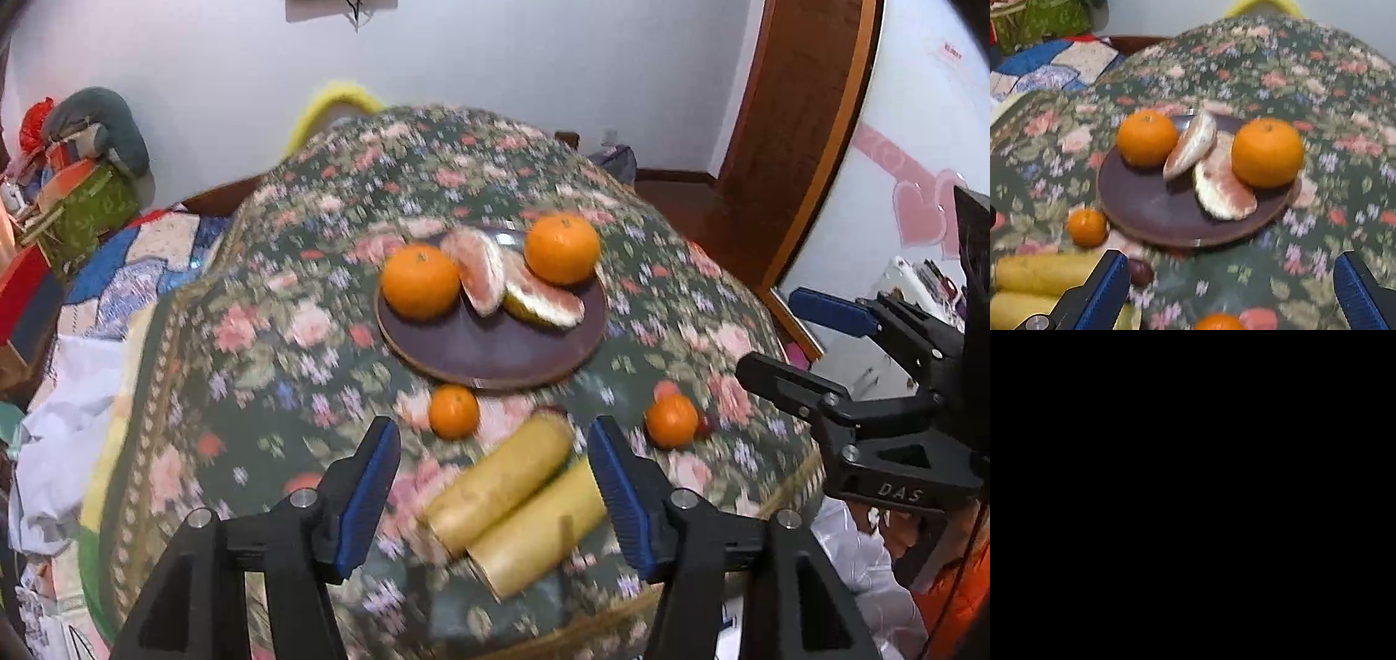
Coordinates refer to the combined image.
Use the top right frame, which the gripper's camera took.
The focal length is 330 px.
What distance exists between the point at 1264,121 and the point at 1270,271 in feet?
0.436

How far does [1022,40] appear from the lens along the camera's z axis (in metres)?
1.460

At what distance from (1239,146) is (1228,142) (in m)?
0.059

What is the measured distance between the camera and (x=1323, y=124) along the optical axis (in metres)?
0.425

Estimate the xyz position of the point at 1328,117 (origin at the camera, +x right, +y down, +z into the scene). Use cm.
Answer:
(19.0, -6.9, 44.3)

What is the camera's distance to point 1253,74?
0.562 metres

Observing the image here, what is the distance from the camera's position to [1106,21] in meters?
1.763

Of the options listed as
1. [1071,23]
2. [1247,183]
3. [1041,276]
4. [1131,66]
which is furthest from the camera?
[1071,23]

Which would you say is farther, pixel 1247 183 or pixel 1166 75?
pixel 1166 75

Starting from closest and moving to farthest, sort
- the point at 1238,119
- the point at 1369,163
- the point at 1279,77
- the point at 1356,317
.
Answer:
the point at 1356,317 < the point at 1369,163 < the point at 1238,119 < the point at 1279,77

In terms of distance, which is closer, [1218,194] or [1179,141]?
[1218,194]

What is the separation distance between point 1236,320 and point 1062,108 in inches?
14.38

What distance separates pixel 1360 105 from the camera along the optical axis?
45.8 centimetres

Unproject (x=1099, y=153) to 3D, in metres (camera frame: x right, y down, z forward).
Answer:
(-0.107, -0.013, 0.370)

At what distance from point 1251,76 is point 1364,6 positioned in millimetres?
1081

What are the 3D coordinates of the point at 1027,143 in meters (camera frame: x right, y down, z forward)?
(-0.207, -0.027, 0.380)

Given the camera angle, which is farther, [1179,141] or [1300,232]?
[1179,141]

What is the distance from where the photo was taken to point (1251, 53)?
602mm

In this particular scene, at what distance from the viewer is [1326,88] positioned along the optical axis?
20.40 inches

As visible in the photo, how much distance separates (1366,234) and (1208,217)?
0.147 m

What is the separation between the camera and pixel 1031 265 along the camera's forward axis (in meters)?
0.220

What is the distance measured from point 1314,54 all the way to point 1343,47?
83mm

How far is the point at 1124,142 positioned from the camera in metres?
0.334
